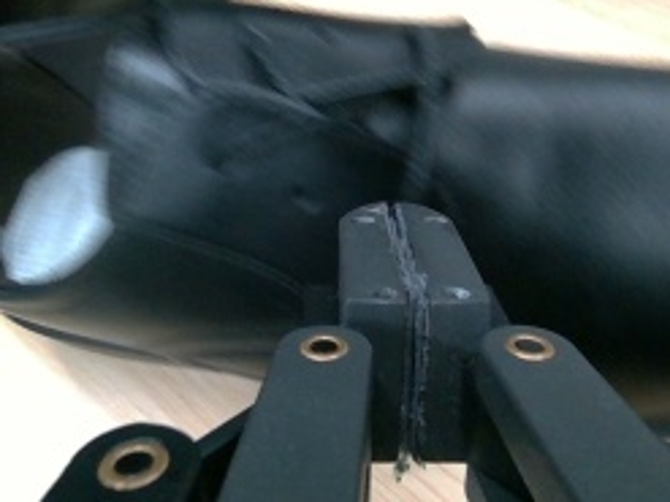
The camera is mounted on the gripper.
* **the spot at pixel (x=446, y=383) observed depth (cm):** 8
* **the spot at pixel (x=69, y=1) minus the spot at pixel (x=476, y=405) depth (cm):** 13
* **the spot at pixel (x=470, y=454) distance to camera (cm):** 8
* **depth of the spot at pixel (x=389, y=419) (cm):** 8
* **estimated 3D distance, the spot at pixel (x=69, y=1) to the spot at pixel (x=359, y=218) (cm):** 17
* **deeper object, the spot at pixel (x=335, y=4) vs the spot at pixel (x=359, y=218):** spot at pixel (x=335, y=4)
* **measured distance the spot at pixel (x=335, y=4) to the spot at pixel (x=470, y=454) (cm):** 21
